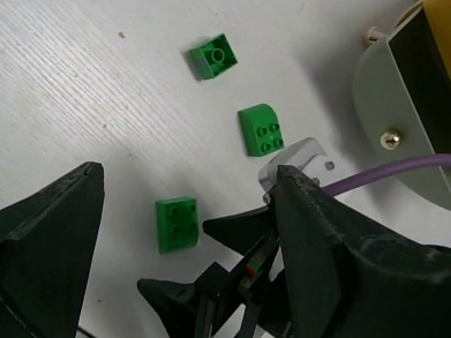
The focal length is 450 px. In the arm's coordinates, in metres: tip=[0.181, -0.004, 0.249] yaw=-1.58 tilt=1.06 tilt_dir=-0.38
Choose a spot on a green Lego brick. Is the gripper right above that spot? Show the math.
Green Lego brick: at (178, 223)
Where the gripper would land: (29, 161)
Gap right in the picture: about 0.120 m
Gap up in the picture: about -0.054 m
Picture right, in the arm's axes = (cos(yaw), sin(yaw)) = (cos(-1.58), sin(-1.58)) = (-0.009, -1.000)
Picture up, in the arm's axes = (-sin(yaw), cos(yaw)) = (1.000, -0.009)
Move = gap right * picture right + gap up * picture up = 0.120 * (-0.009, -1.000) + (-0.054) * (1.000, -0.009) = (-0.055, -0.120) m
Target = tip + move = (0.181, -0.004) + (-0.055, -0.120) = (0.126, -0.124) m
Distance to move = sqrt((-0.055)^2 + (-0.120)^2) = 0.132 m
Lined up (within 0.02 m)? 0.132 >= 0.02, so no
